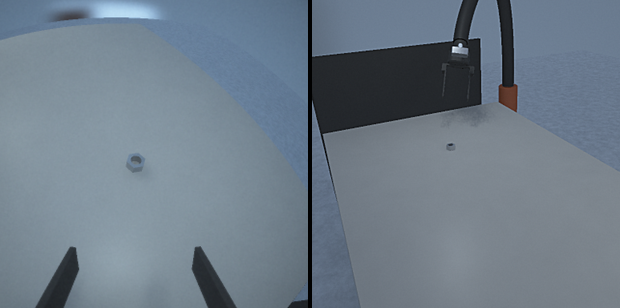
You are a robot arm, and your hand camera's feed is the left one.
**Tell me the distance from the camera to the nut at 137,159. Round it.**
about 12 inches

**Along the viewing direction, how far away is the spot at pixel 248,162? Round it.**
about 15 inches

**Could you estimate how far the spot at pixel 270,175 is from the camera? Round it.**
about 14 inches

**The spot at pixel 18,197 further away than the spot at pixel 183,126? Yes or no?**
no

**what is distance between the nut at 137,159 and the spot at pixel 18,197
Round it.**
about 7 inches

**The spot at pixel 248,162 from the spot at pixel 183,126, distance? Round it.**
about 6 inches

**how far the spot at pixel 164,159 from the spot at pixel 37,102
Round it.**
about 11 inches

